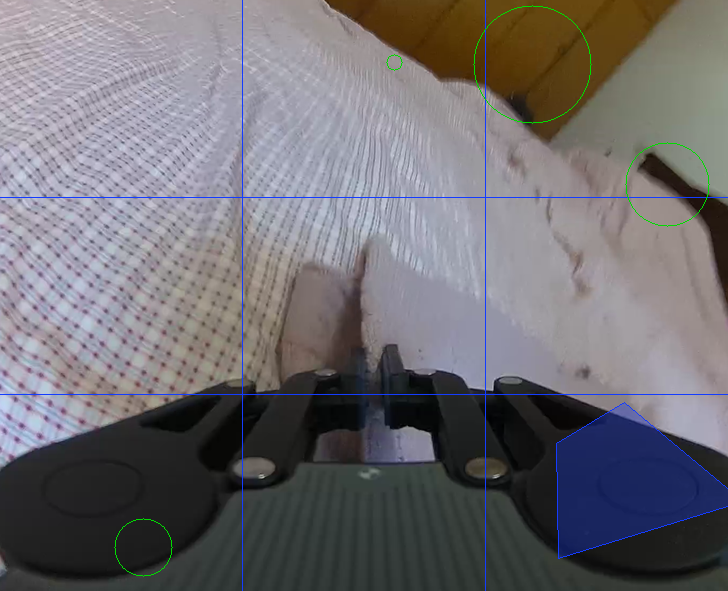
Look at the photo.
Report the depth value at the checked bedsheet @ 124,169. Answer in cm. roughly 17.1 cm
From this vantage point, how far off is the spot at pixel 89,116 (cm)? roughly 17.0 cm
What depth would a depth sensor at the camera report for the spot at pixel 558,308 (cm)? roughly 46.3 cm
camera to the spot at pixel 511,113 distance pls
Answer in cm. roughly 130.2 cm
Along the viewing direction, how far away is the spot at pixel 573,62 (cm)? roughly 237.1 cm
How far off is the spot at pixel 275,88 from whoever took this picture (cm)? roughly 34.6 cm
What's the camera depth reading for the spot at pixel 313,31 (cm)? roughly 61.2 cm
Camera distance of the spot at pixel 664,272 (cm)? roughly 104.3 cm
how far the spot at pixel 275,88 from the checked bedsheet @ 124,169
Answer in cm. roughly 22.6 cm
